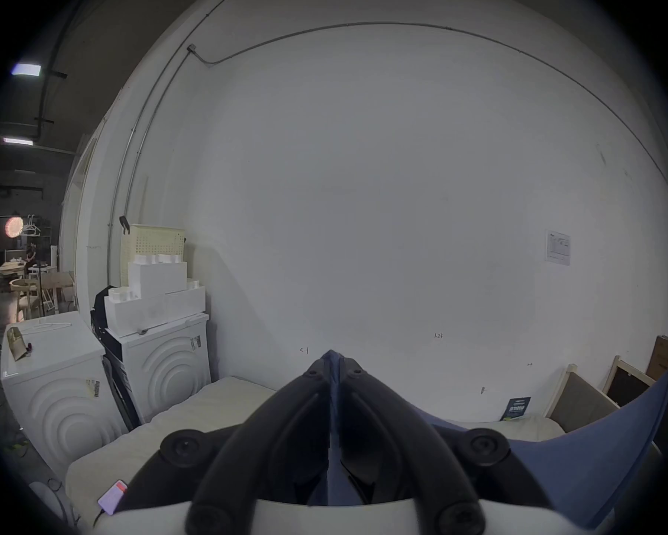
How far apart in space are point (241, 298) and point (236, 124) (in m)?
1.185

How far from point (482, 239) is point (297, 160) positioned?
100.6cm

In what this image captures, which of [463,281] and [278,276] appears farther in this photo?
[278,276]

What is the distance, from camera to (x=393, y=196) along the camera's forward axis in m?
0.919

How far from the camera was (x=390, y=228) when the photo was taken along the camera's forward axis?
92.7 centimetres

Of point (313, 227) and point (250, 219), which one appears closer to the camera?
point (313, 227)

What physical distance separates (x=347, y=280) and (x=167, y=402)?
115.4 centimetres

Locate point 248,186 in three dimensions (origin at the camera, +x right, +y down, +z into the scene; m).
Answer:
(-0.499, -0.479, 1.120)

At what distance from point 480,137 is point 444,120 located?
21.0 cm

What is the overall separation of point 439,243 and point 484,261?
238 mm

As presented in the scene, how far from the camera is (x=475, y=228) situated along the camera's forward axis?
32.29 inches

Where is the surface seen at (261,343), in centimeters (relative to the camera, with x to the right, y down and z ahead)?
(-41.7, 43.1, 111.3)

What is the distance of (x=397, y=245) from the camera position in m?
0.921

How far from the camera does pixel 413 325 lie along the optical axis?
0.904m

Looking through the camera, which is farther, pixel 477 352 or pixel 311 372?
pixel 477 352

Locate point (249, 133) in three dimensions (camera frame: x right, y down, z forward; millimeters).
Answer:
(-545, -874, 1123)

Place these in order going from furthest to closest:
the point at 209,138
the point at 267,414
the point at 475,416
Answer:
the point at 209,138
the point at 475,416
the point at 267,414

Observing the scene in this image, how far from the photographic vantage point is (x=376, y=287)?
3.113ft

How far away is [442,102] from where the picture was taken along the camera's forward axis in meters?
0.819

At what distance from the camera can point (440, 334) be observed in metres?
0.869

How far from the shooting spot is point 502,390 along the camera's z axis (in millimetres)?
763

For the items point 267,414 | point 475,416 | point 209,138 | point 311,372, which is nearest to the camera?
point 267,414

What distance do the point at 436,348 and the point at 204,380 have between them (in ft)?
4.371
